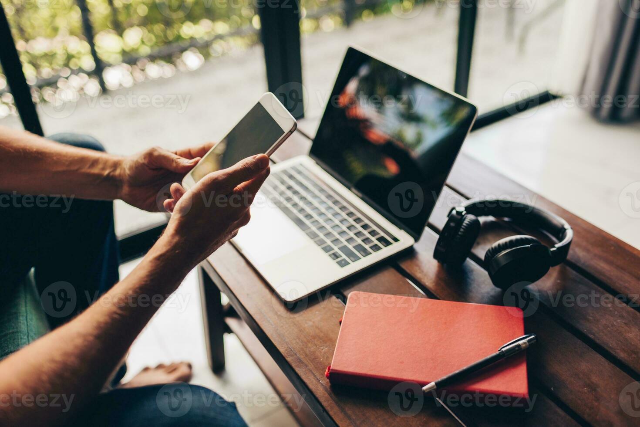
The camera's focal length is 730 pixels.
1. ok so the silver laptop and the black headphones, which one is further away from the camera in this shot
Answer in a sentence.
The silver laptop is farther.
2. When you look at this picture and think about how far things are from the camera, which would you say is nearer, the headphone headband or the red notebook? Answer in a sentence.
The red notebook is closer.
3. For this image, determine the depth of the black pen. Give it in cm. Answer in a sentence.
The camera is 78.8 cm from the black pen.
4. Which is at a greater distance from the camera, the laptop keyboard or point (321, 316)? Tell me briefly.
The laptop keyboard.
